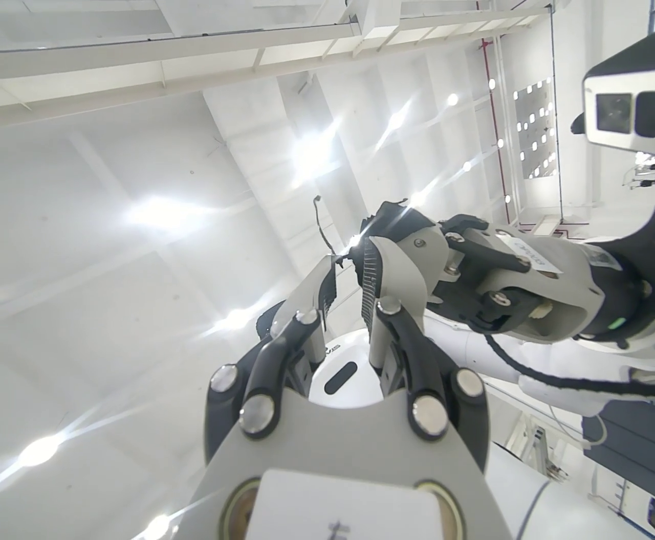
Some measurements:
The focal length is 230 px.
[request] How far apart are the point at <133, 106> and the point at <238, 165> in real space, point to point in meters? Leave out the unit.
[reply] 0.89
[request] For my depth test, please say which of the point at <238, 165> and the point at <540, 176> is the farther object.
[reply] point at <540, 176>
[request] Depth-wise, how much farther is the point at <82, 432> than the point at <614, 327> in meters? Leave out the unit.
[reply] 1.68
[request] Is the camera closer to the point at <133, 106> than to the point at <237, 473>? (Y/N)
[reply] N.
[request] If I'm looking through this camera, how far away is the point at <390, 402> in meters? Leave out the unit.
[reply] 0.07
